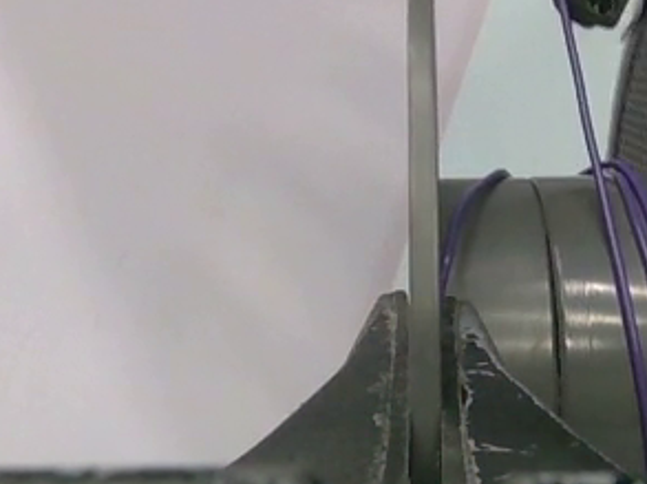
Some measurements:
Question: Camera-to-point at 316,454 range in centimetres? Number only.
Answer: 8.4

Question: Is the point at 349,113 set back farther from the camera than the point at 76,279? Yes or no?
Answer: yes

Question: Estimate the distance that separates the point at 40,104 and the point at 76,279. In centimetres, please. Number only.
Answer: 12.4

